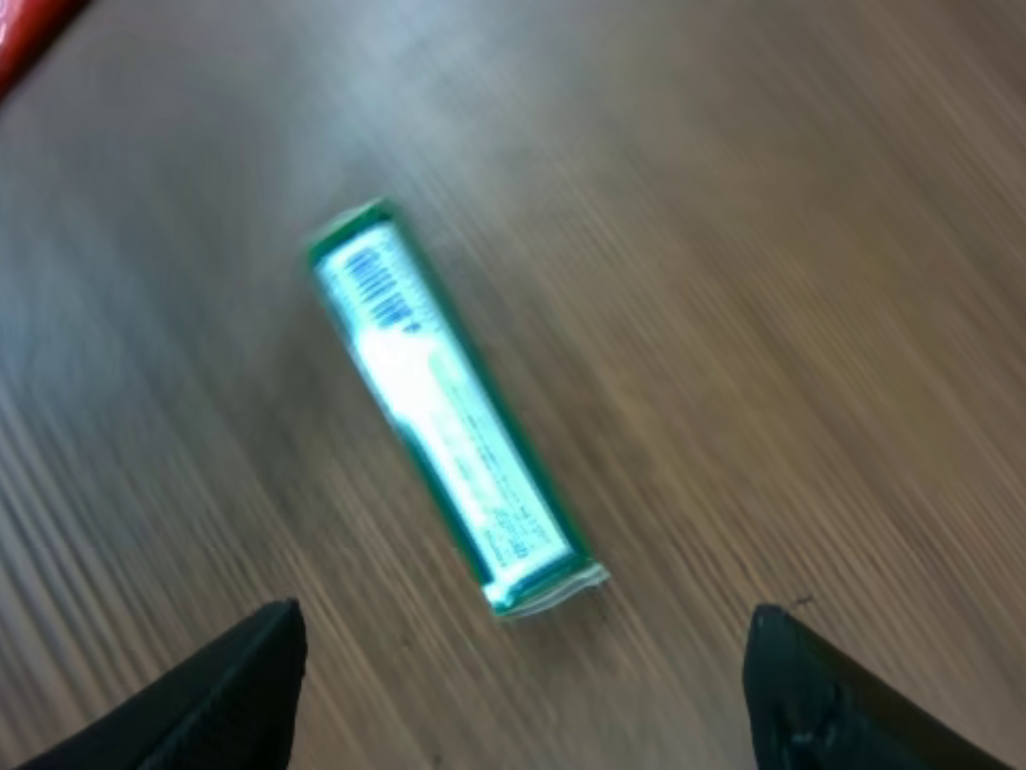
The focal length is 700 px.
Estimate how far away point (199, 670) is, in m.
0.071
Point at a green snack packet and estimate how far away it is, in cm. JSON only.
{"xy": [533, 563], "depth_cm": 14.4}
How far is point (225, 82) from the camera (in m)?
0.198
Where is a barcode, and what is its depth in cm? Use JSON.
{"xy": [385, 302], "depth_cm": 15.2}
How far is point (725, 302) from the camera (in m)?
0.187
